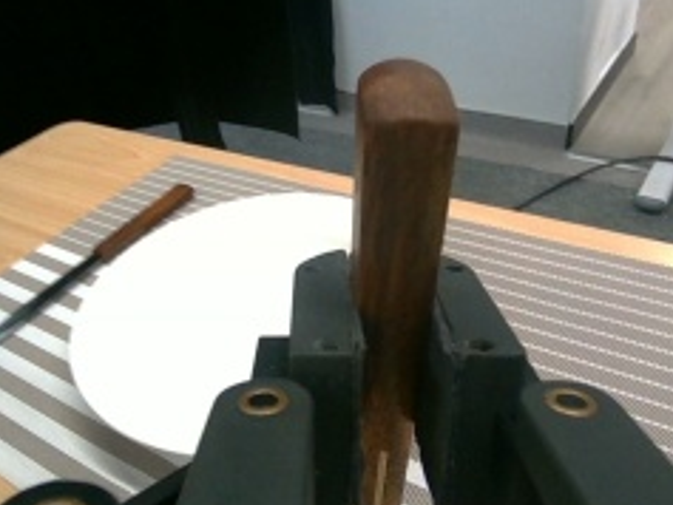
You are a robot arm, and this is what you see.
Prompt: Pixel <345, 131> — depth?
Response: The camera is 204.6 centimeters from pixel <345, 131>.

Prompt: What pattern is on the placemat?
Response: Stripes

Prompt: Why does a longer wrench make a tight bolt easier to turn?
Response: A longer wrench gives more leverage, so the same force produces more torque.

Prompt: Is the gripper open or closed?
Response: Closed on a wooden object

Prompt: Of pixel <407, 7> and pixel <239, 469>, which sits deeper in the scene?
Response: It's pixel <407, 7>.

Prompt: Under 17 centimeters from the camera, the wooden handle at <401, 214>? Return a boolean.
Response: true

Prompt: How far off is pixel <345, 131> from the wooden handle at <401, 214>?
Response: That's roughly 200.8 centimeters.

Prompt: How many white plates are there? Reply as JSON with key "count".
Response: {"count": 1}

